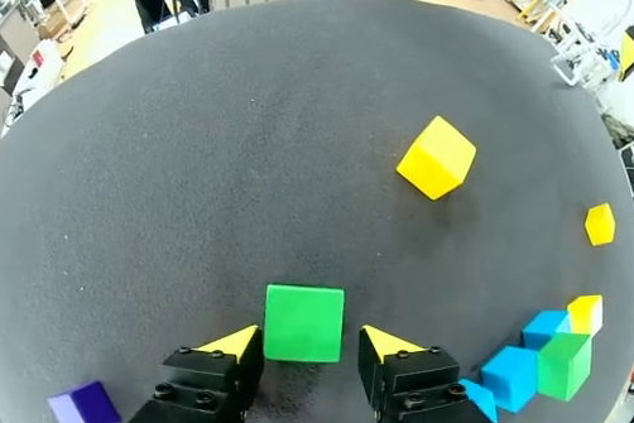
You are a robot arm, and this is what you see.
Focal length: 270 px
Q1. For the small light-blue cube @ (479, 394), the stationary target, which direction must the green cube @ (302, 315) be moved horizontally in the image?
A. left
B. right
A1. B

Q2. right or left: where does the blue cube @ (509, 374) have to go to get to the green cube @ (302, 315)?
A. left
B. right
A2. A

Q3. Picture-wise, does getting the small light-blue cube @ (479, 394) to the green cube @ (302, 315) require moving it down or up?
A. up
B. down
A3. A

